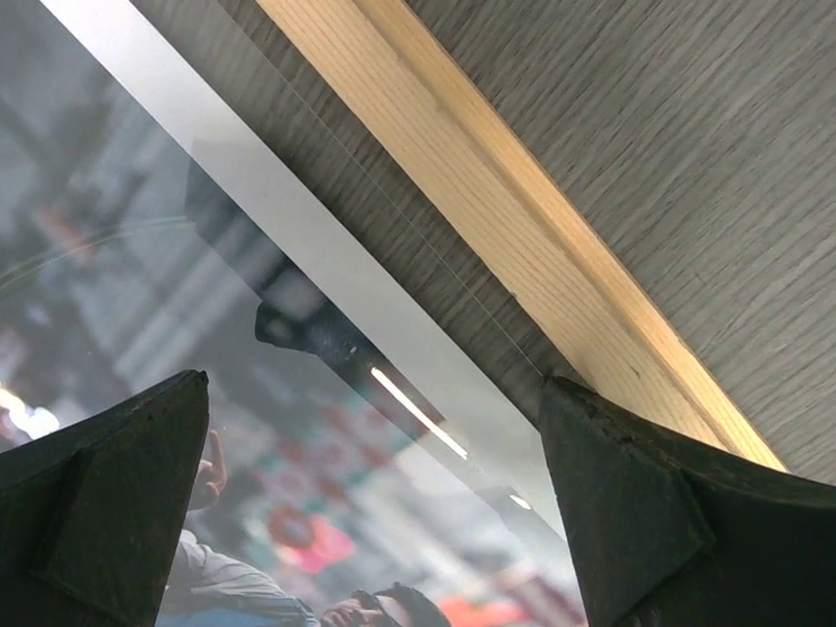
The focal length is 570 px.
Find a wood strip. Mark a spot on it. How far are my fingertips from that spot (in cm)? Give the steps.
Where the fingertips would meet: at (373, 385), depth ≈ 14.9 cm
Wood strip: at (365, 42), depth ≈ 12.5 cm
Forward = object depth − fingertip depth = 12.5 − 14.9 = -2.4 cm
Right of the fingertips ≈ -0.1 cm
Down from the fingertips ≈ -7.9 cm
Total distance = √(forward² + right² + down²) = √((-2.4)² + (-0.1)² + (-7.9)²) = 8.3 cm
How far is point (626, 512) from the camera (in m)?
0.098
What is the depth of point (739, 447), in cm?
13.9
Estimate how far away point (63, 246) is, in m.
0.167
